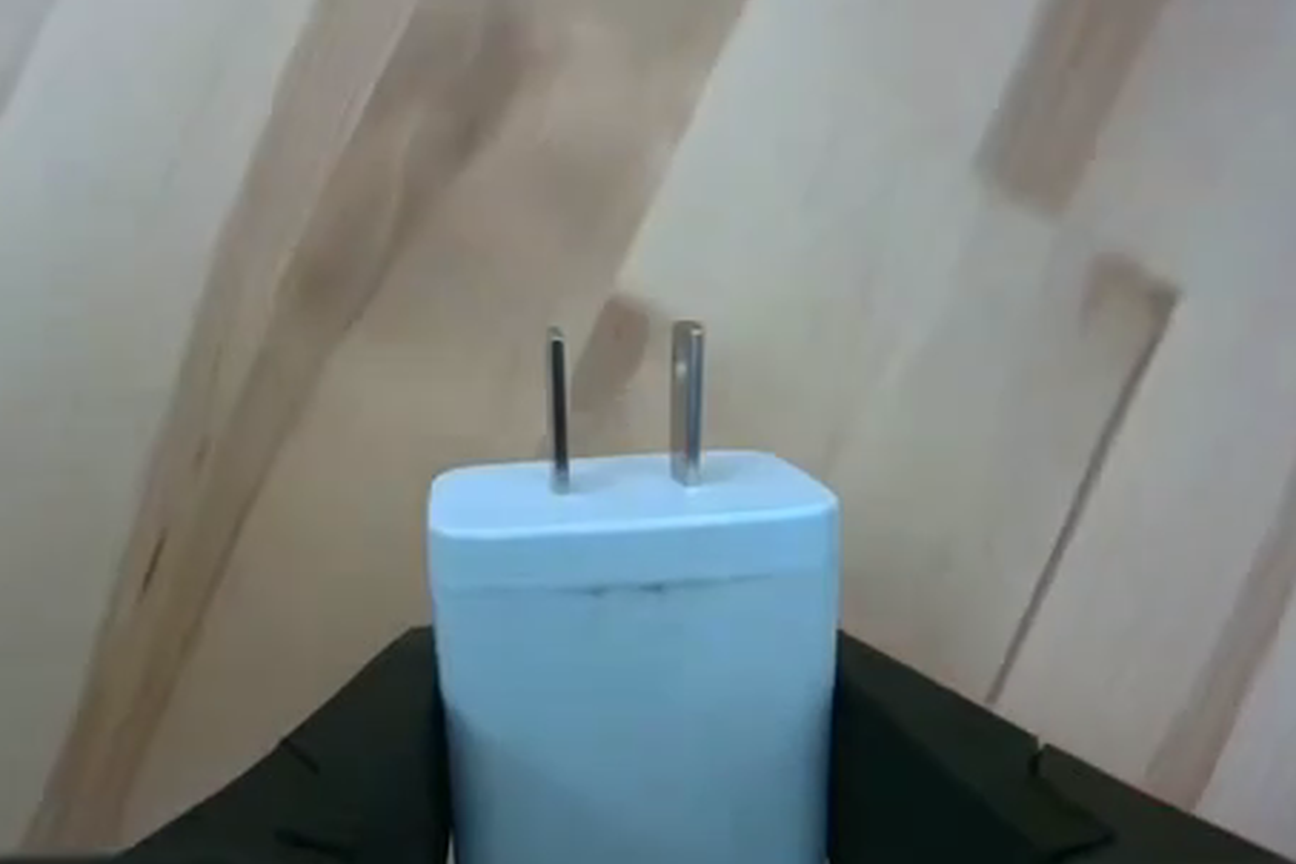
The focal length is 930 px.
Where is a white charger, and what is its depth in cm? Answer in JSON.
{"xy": [633, 579], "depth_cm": 8.2}
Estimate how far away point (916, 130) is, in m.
0.14
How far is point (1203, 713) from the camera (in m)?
0.16
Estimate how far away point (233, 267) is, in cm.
13.2
